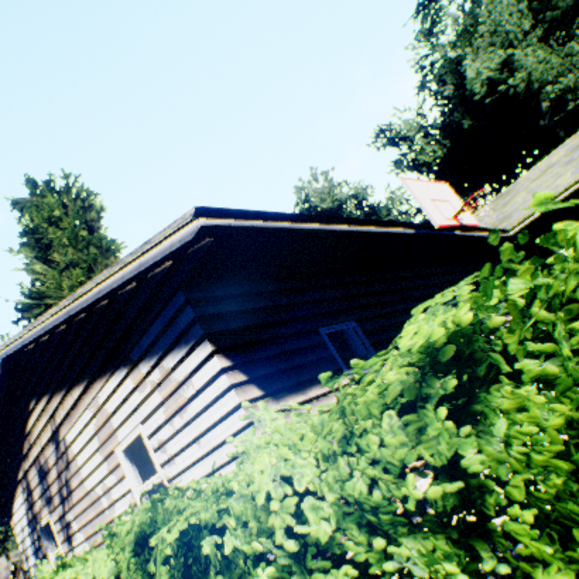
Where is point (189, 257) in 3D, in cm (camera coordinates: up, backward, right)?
(35, -527, -119)

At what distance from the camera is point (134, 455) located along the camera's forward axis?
11436 mm

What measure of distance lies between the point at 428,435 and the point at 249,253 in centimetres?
427

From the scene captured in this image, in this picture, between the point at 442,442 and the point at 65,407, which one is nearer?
the point at 442,442

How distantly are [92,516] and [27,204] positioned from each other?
19.2 meters

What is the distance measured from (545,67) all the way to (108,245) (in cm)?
2195

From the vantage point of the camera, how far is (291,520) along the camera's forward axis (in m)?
2.07

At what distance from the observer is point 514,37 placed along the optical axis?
2517 centimetres

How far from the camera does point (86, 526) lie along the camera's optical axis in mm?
7675

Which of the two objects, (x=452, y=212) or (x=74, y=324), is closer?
(x=74, y=324)

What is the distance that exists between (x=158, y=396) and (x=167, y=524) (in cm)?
313

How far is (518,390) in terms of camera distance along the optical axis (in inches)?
64.2

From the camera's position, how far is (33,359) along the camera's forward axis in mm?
8544

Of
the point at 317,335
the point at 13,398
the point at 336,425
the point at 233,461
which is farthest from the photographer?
the point at 13,398

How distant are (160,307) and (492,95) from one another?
26125mm

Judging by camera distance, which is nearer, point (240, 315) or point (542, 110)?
point (240, 315)

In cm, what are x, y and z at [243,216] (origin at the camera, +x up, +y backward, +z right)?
(73, -481, -51)

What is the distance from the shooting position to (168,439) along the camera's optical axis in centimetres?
581

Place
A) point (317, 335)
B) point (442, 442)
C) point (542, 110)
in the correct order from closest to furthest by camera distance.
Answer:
point (442, 442) < point (317, 335) < point (542, 110)

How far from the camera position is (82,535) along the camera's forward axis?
7.84 m

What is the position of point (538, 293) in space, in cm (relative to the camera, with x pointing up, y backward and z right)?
(-3, -169, 83)

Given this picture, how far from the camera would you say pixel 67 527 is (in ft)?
27.2

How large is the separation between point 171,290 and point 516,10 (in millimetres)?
25266
